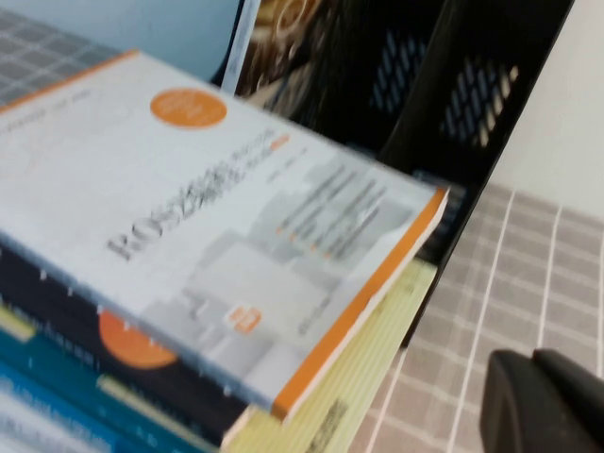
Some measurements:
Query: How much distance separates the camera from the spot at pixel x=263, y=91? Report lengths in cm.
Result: 50.2
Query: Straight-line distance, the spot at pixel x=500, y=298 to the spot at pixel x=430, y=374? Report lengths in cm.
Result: 11.8
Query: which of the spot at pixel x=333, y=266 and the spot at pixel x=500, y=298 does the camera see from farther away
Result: spot at pixel x=500, y=298
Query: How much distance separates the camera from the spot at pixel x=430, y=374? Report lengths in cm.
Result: 43.7
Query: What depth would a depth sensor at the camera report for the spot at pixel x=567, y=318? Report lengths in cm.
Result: 50.6
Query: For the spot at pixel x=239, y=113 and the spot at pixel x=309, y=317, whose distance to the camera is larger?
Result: spot at pixel x=239, y=113
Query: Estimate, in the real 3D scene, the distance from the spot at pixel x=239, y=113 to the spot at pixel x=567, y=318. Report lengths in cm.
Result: 33.5
